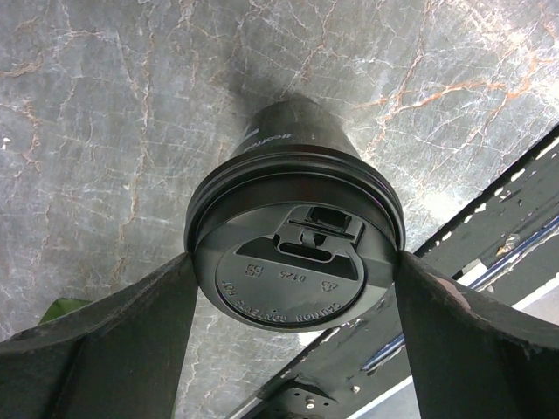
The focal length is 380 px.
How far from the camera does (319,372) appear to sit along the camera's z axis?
1.296 feet

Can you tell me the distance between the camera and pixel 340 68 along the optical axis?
0.216 meters

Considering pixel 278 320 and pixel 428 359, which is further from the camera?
pixel 278 320

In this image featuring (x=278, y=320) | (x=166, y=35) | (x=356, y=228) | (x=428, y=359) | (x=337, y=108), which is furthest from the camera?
(x=337, y=108)

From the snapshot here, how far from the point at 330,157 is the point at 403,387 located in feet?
1.225

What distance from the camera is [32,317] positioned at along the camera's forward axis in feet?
1.131

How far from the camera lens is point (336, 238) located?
0.432ft

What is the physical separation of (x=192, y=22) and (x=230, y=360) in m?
0.310

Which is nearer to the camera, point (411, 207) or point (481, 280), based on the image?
point (411, 207)

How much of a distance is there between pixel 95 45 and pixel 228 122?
8.2cm

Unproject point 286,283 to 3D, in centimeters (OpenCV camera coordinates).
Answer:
(0.3, 2.9, 14.8)

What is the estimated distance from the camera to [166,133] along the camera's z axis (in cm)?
24.1

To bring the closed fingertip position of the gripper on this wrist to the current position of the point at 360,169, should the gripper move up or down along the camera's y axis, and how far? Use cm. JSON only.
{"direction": "up", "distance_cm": 3.3}

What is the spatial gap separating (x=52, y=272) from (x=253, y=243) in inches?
9.79

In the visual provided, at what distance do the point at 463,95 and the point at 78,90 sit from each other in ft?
0.754

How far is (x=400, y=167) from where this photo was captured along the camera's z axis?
253 mm

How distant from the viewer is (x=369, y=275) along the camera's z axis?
0.464ft

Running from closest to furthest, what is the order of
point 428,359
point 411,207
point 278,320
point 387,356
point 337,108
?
point 428,359 → point 278,320 → point 337,108 → point 411,207 → point 387,356

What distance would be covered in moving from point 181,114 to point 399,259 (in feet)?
0.531

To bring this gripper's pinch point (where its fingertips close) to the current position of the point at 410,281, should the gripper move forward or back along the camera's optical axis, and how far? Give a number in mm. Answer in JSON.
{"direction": "back", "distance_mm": 28}

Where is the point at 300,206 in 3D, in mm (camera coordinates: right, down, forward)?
(7, -1, 121)

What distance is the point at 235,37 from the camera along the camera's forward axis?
20.8 centimetres

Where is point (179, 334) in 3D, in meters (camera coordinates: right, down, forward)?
(-0.032, 0.040, 0.122)

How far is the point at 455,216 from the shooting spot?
28.0cm

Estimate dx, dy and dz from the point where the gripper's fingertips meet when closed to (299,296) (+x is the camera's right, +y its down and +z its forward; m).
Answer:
(0.002, 0.016, 0.003)

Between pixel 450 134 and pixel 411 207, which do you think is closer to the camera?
pixel 450 134

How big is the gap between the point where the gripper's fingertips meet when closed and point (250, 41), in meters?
0.129
